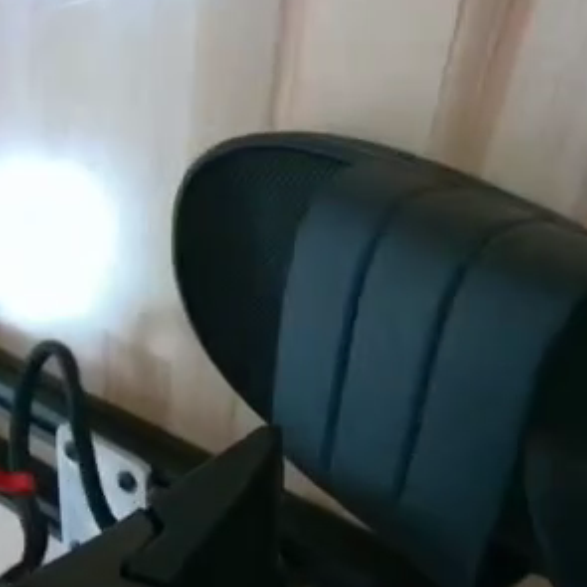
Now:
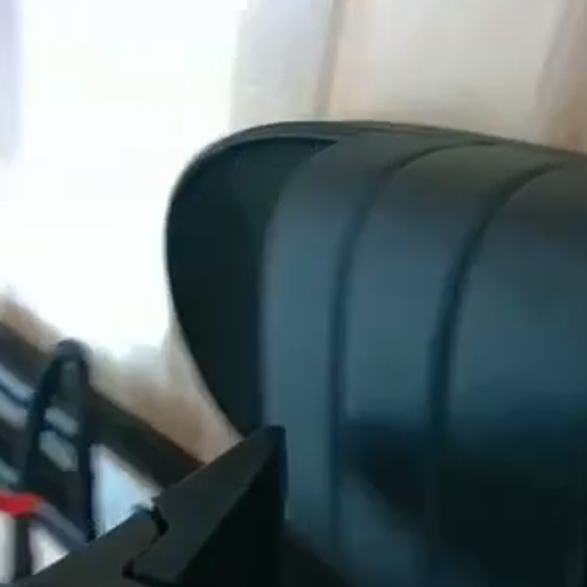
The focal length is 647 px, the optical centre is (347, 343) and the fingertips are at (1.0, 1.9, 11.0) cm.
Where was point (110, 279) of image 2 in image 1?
[78, 283]
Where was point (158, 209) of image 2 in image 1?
[121, 216]
